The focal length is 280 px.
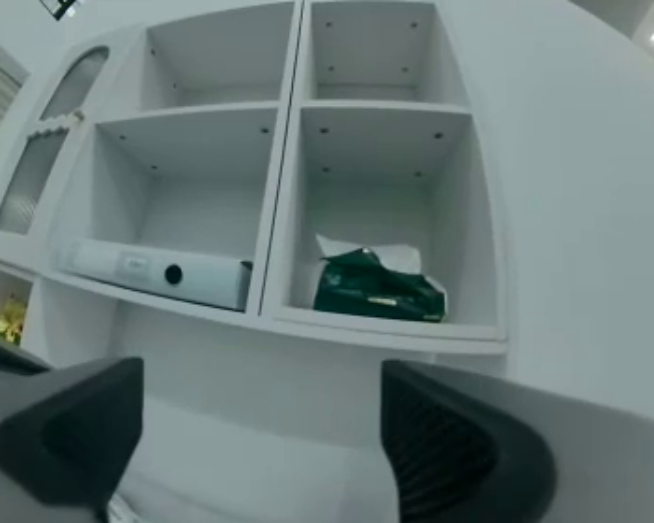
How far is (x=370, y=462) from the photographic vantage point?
50.4 centimetres

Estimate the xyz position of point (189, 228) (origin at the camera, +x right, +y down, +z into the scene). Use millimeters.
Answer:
(-314, -72, 593)

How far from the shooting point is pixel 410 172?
21.85 inches

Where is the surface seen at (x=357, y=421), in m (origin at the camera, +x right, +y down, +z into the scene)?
(0.068, 0.300, 0.521)

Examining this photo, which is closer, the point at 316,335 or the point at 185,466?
the point at 316,335

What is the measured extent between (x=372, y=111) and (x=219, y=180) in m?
0.397

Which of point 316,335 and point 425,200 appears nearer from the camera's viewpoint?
point 316,335

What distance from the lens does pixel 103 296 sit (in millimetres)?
495

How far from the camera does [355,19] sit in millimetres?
490

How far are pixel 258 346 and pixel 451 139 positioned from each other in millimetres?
509

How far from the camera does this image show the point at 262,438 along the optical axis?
1.666 ft

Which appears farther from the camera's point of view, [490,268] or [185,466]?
[185,466]

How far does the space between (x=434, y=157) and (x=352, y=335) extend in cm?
36.0

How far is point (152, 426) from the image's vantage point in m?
0.499

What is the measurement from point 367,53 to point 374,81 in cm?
9.2

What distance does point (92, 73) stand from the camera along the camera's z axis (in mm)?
423

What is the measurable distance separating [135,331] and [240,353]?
0.843 ft

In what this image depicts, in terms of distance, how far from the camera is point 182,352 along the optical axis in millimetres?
537

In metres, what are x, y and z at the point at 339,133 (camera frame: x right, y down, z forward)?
(0.027, -0.209, 0.444)

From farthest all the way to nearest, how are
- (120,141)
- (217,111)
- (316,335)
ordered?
(120,141), (217,111), (316,335)

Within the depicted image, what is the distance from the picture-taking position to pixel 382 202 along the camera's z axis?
60.6 centimetres

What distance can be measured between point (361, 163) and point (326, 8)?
34.5cm

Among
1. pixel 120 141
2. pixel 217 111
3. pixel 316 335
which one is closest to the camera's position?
pixel 316 335
